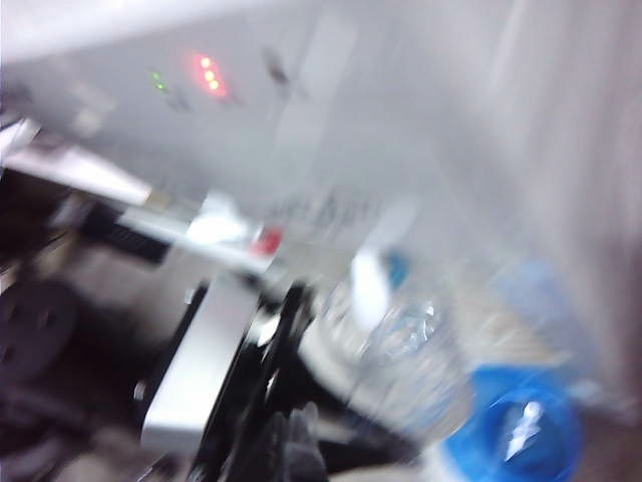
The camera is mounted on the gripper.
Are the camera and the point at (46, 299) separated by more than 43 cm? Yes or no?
No.
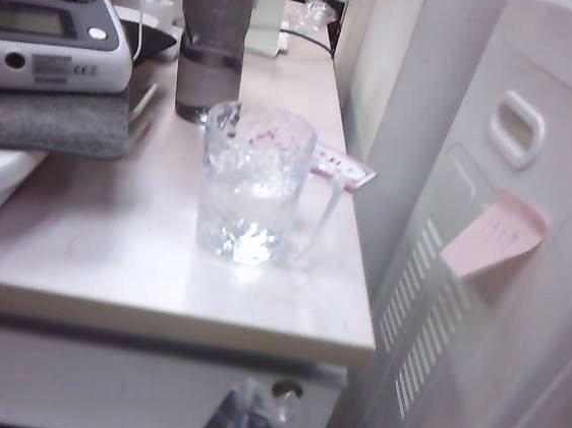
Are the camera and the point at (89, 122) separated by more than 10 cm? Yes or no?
Yes.
